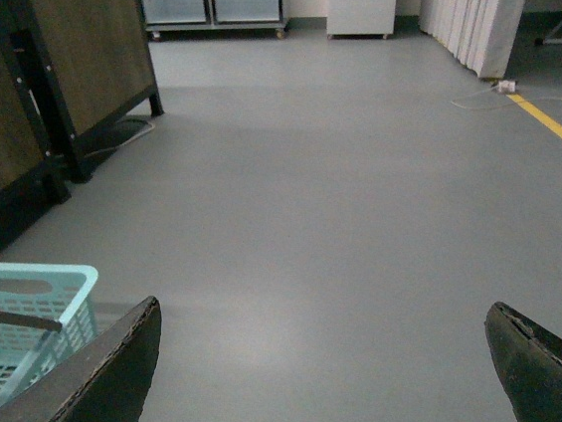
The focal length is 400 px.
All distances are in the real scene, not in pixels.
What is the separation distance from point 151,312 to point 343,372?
2.176ft

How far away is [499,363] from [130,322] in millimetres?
85

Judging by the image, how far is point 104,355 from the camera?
0.075 m

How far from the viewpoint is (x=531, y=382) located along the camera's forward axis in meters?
0.080

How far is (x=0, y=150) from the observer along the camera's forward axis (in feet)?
3.266

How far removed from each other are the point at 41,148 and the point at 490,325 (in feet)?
4.176

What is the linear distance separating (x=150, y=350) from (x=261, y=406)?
2.043 ft

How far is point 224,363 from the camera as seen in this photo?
0.714 meters

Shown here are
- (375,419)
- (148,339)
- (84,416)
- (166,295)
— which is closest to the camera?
(84,416)

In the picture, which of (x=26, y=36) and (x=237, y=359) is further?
(x=26, y=36)

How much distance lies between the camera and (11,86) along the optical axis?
102.5cm

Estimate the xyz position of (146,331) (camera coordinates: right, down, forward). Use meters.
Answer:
(-0.030, 0.027, 0.088)

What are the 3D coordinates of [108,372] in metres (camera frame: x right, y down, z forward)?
(-0.032, 0.031, 0.074)

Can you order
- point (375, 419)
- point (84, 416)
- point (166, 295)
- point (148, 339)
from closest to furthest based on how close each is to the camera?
1. point (84, 416)
2. point (148, 339)
3. point (375, 419)
4. point (166, 295)

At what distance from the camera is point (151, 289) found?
0.887m

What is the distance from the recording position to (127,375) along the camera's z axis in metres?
0.081

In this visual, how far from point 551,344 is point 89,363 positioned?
0.091 metres

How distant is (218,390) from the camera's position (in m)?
0.670

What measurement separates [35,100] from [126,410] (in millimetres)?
1302

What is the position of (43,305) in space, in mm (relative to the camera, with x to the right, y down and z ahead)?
(-406, 161, 676)

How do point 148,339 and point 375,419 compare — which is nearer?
point 148,339

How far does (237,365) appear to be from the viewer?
27.97 inches
